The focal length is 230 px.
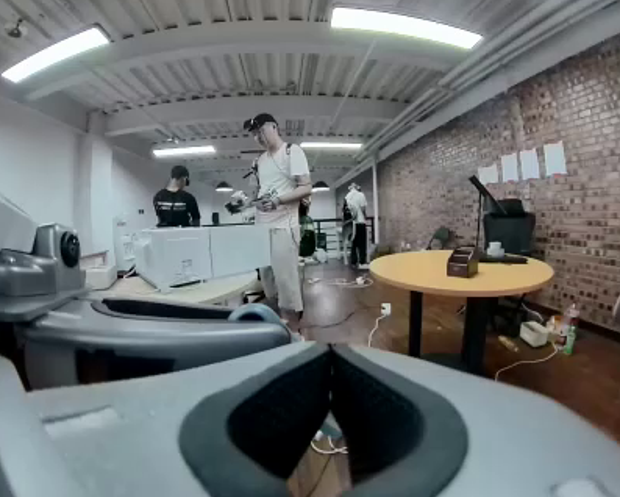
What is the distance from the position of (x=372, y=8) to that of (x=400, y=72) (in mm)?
1940

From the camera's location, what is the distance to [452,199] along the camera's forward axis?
3.042 meters

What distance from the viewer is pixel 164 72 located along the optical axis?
236.2 centimetres

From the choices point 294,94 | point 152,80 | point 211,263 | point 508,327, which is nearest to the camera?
point 211,263

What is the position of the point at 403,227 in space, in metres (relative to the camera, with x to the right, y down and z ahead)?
(1.959, -0.426, 4.668)

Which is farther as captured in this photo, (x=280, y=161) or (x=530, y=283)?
(x=280, y=161)

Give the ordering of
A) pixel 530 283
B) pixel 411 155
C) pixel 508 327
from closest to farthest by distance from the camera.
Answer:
pixel 530 283 < pixel 508 327 < pixel 411 155

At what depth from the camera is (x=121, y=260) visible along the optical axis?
3.859m

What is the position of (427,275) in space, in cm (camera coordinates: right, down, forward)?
(53.4, 13.3, 100.2)

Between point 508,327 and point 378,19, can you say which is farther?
point 508,327

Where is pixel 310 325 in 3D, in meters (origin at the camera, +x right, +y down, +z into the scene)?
(-0.006, 0.790, 2.367)

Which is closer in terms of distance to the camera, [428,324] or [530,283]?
[530,283]

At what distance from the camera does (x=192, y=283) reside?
3.547ft

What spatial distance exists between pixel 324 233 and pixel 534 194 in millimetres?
4276

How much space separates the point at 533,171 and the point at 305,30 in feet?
8.747

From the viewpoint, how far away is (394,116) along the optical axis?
136.90 inches

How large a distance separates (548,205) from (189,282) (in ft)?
9.434

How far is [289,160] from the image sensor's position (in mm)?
1771

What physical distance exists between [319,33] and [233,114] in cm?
197.5

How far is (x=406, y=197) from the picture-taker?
440.4cm

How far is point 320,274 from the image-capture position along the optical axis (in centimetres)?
433.5

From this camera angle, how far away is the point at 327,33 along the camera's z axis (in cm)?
176.1

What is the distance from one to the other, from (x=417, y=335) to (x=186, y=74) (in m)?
3.850
